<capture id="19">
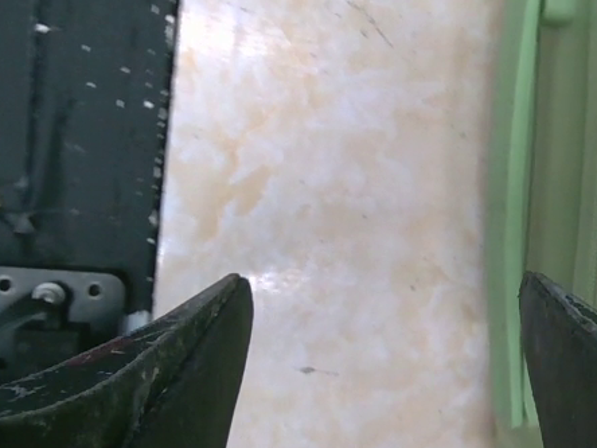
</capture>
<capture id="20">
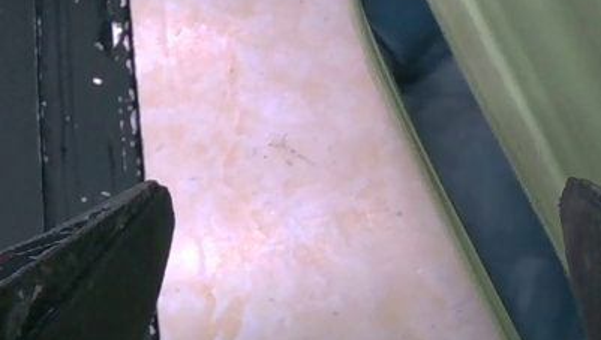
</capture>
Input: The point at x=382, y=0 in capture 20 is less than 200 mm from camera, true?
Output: nope
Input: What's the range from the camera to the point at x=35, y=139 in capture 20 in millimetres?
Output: ~442 mm
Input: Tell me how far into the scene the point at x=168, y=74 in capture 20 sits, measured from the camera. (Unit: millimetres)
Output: ~447 mm
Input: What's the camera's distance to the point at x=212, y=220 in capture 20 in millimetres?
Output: ~422 mm
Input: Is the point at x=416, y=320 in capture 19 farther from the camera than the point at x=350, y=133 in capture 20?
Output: nope
